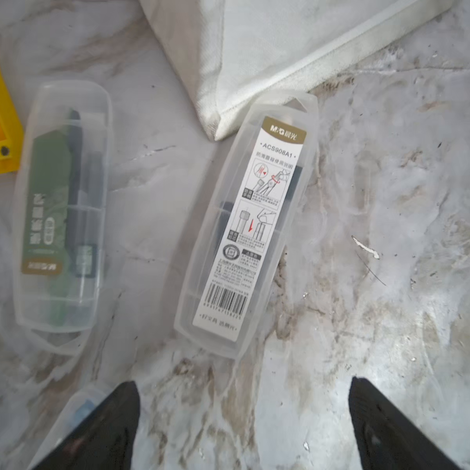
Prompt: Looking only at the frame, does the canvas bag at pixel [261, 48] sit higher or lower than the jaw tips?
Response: higher

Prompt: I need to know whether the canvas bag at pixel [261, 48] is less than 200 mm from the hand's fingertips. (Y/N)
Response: Y

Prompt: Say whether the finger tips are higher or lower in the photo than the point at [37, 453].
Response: higher

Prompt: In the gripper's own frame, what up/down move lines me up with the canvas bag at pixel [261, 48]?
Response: 108 mm up

